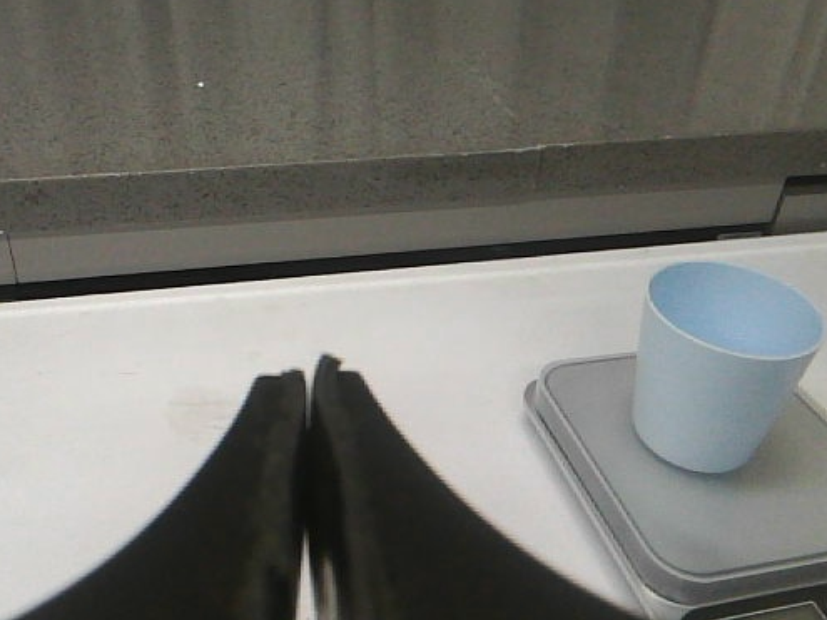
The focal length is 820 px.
- left or right: which way must the cup shift to be centred horizontally in the frame?
A. left
B. right
- A
- Starting at the cup in the picture, would you move down or up to reach the scale platform?
A. up
B. down
- B
